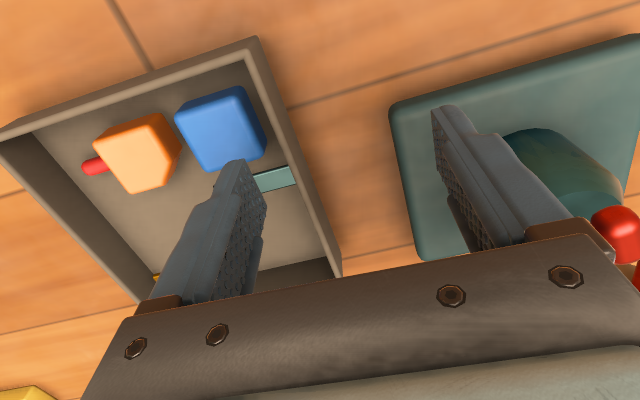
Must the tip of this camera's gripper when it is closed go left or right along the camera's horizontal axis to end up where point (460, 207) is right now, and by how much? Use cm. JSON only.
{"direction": "right", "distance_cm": 3.9}

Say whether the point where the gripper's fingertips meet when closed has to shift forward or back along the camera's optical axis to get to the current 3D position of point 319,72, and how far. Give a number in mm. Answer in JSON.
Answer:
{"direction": "forward", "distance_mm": 27}

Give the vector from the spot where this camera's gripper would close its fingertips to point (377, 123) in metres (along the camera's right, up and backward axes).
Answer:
(0.023, 0.026, -0.043)

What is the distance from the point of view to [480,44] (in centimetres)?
17.1

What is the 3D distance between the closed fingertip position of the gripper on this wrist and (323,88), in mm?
53

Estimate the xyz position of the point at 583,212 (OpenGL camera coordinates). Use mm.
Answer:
(109, -5, -145)

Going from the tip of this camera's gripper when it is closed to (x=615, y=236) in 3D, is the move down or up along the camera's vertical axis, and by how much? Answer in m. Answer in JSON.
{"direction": "down", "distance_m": 0.026}

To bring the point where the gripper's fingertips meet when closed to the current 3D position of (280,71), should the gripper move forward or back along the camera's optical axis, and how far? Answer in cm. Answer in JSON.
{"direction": "forward", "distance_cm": 2.6}

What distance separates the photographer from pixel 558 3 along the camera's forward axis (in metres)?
0.161

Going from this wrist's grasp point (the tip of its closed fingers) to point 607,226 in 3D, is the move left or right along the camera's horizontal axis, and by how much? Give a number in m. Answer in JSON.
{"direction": "right", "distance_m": 0.065}

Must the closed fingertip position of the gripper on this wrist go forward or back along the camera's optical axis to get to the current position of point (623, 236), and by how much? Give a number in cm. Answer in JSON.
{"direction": "back", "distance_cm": 6.3}

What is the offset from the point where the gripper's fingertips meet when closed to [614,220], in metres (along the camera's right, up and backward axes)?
(0.066, -0.022, 0.063)

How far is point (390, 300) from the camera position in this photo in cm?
6.1

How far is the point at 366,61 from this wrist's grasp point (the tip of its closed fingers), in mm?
60

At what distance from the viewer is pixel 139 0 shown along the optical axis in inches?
6.31

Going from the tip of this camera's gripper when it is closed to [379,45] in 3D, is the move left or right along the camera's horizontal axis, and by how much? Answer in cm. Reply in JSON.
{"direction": "right", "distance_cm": 2.0}

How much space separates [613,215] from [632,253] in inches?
0.48

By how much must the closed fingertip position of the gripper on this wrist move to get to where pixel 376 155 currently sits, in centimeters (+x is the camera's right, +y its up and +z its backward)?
(2.4, 1.0, -5.5)
